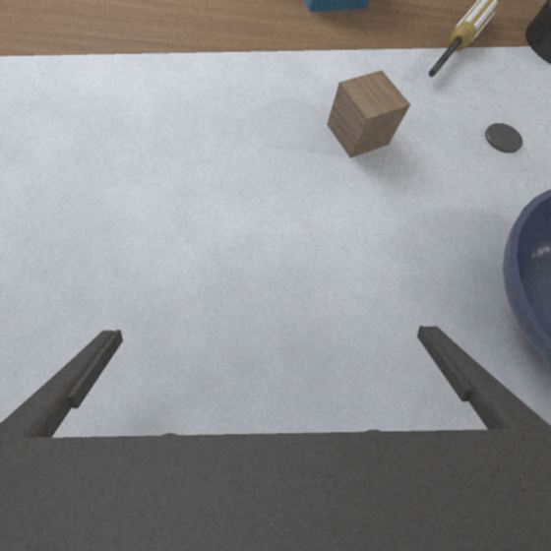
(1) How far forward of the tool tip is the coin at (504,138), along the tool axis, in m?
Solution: Approx. 0.109 m.
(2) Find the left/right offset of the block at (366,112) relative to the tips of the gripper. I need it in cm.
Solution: I'd say 4.4 cm to the right.
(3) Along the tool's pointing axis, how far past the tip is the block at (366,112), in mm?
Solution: 78 mm ahead.
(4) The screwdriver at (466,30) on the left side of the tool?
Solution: no
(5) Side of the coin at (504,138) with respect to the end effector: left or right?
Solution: Easy: right.
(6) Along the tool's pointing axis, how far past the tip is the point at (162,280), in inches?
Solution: About 1.4 in.
